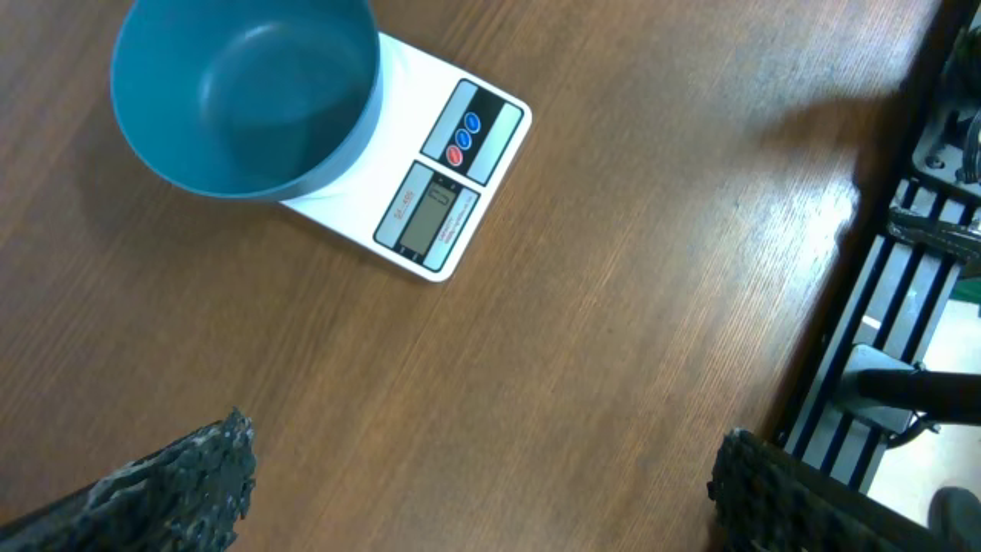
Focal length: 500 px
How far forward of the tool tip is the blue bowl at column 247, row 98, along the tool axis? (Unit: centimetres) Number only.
31.2
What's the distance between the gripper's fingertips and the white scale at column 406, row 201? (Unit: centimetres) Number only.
29.1
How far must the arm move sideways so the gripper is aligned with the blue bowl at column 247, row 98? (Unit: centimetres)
17.9 left
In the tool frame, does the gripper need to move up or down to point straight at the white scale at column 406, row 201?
down
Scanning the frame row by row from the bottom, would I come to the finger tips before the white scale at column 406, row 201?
yes
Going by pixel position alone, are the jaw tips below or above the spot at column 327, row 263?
below
